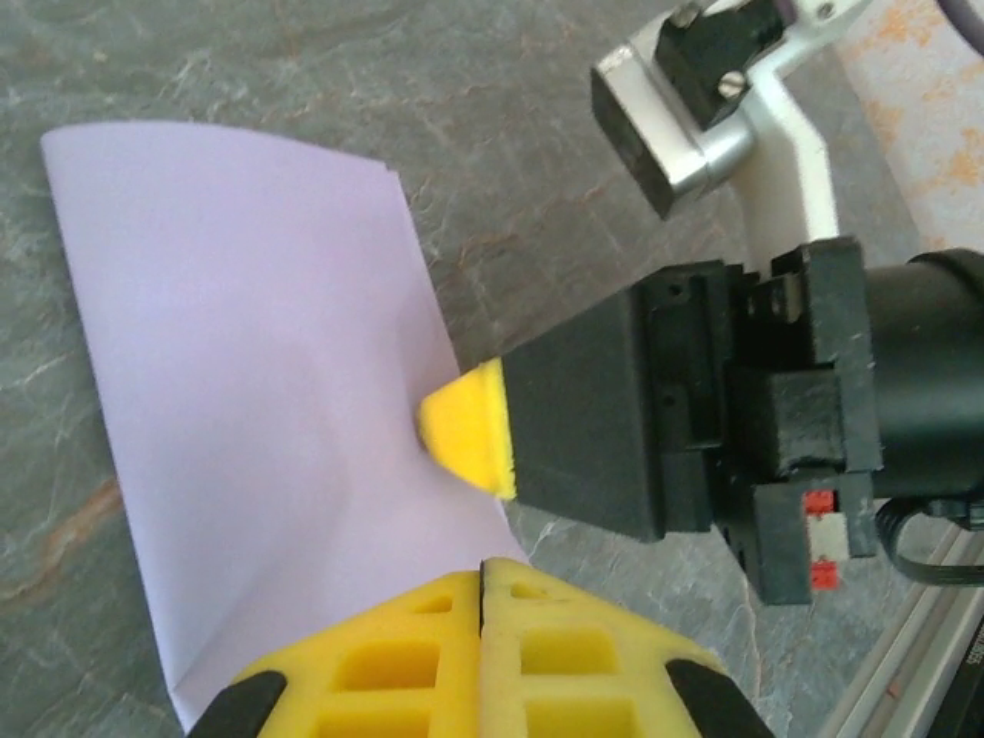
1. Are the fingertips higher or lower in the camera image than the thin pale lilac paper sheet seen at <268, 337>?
In the camera image, the fingertips appear lower than the thin pale lilac paper sheet seen at <268, 337>.
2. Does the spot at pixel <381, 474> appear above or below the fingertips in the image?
In the image, the spot at pixel <381, 474> is above the fingertips.
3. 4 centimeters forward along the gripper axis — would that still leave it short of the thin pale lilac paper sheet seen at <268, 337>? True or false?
True
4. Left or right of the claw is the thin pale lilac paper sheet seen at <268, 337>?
Left, no doubt.
